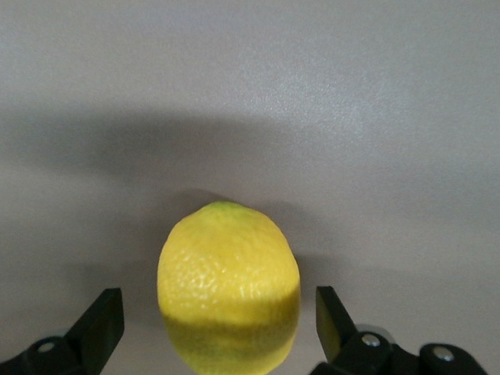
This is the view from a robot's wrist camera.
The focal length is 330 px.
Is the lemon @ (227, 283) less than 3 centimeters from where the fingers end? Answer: No
